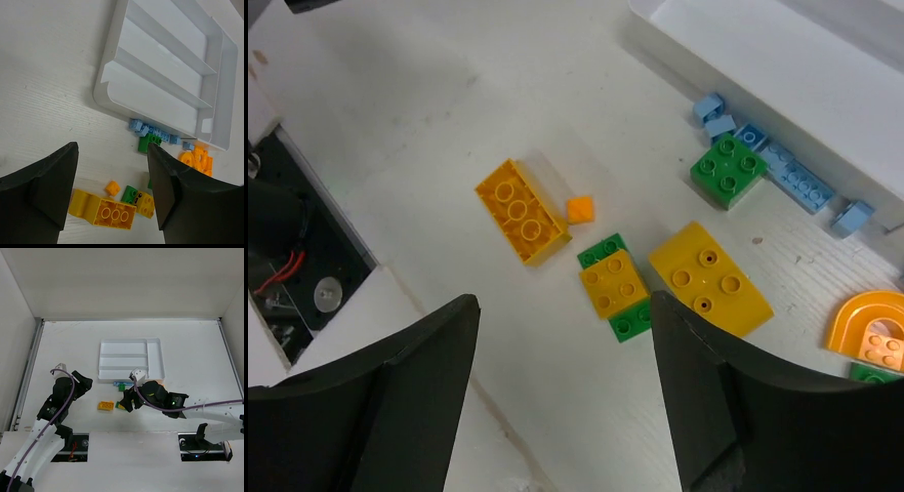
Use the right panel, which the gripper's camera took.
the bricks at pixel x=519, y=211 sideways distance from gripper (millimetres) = 31 left
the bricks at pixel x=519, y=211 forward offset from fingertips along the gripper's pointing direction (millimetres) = 102
